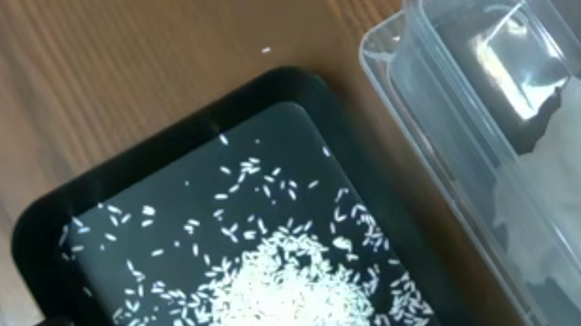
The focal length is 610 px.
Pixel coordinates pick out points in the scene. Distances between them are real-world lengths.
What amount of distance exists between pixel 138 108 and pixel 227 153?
62 millimetres

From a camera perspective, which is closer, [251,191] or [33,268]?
[33,268]

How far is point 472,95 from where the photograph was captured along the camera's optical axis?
308 millimetres

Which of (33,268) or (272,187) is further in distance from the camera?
(272,187)

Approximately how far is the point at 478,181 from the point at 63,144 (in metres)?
0.254

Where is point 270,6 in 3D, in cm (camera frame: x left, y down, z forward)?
(1.3, -10.4, 40.6)

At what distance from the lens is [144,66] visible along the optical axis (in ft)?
1.284

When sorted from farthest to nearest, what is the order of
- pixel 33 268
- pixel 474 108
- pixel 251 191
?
1. pixel 251 191
2. pixel 33 268
3. pixel 474 108

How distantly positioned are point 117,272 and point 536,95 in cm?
28.7

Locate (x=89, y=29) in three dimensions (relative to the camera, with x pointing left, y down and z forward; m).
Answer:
(0.125, -0.085, 0.393)

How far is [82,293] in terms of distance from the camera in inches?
14.27

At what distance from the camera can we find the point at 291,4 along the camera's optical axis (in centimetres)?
40.7

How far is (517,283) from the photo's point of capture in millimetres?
377

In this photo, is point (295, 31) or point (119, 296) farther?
point (295, 31)

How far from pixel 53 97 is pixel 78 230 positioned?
0.084 metres

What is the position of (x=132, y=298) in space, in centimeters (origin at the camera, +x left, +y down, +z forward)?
(8.9, 7.7, 36.4)

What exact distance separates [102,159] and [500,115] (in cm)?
25.4

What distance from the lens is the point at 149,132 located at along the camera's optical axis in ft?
1.261

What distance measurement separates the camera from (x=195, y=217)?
375 mm

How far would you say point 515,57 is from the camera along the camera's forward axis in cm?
40.2

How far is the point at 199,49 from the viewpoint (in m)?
0.396

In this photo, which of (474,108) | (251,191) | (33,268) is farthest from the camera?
(251,191)

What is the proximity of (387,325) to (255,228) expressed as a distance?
9.9 cm
